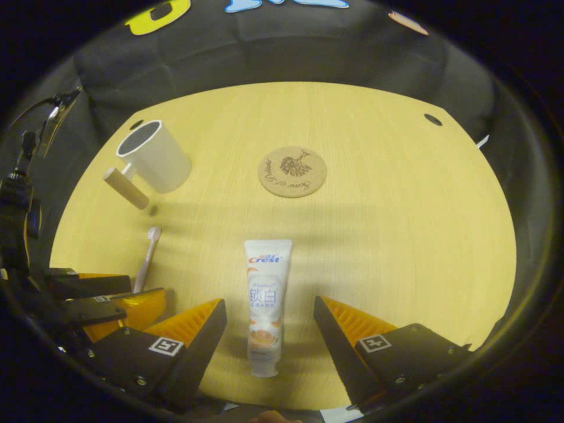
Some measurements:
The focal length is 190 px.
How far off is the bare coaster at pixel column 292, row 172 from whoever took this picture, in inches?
About 9.4 in.

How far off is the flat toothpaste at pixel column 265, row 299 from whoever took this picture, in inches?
About 5.8 in.

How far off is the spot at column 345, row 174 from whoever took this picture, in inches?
About 9.3 in.

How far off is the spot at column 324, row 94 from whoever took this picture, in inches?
About 13.8 in.

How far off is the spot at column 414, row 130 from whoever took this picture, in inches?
About 10.7 in.

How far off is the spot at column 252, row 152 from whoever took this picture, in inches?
About 10.4 in.

